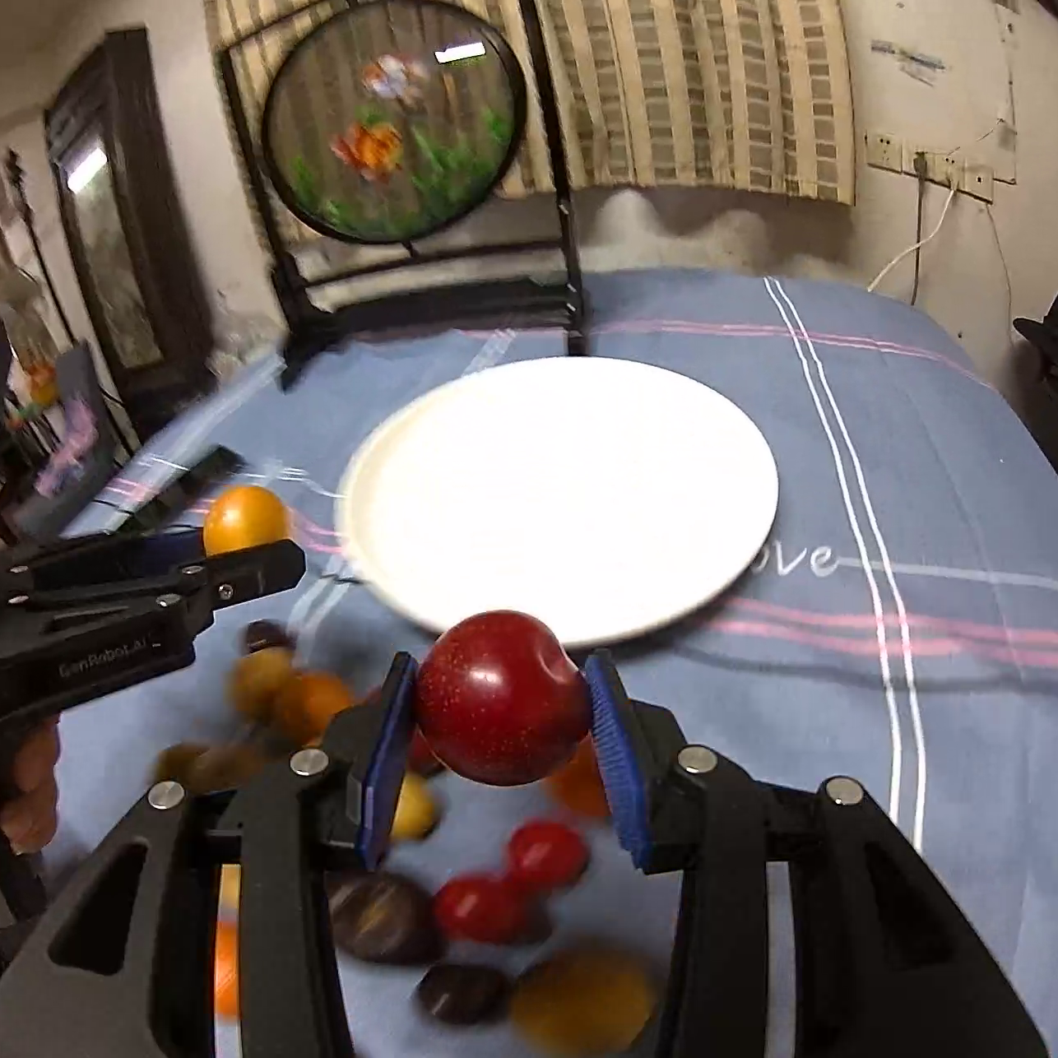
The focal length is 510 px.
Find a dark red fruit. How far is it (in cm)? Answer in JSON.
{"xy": [501, 696], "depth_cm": 9.9}
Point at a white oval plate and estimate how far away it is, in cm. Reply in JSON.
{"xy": [592, 495], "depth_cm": 30.5}
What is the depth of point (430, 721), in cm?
10.4
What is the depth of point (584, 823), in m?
0.17
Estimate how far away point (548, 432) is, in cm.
35.8
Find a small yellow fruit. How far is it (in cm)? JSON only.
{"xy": [414, 814], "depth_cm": 17.3}
